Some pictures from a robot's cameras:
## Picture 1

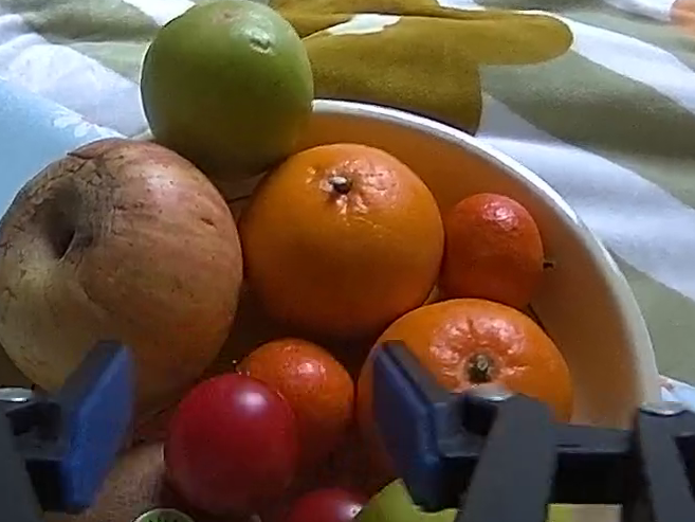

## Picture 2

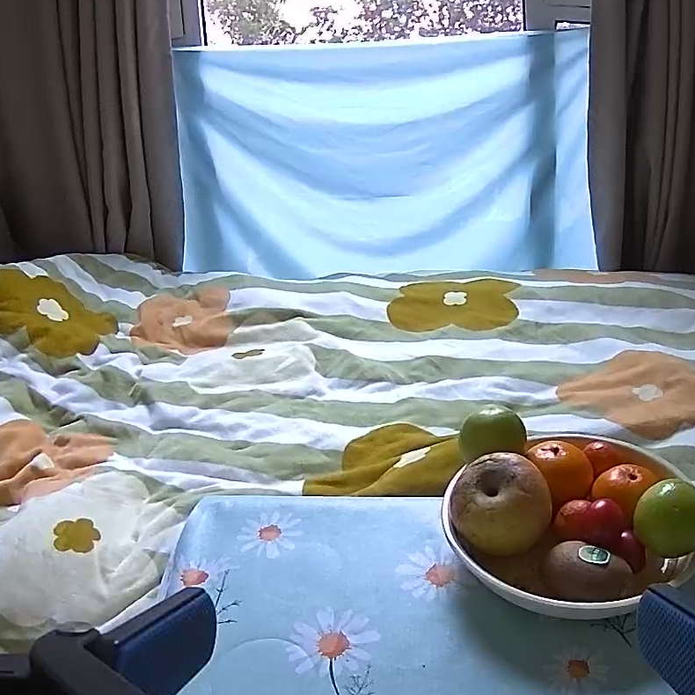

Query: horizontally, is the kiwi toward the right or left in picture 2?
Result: right
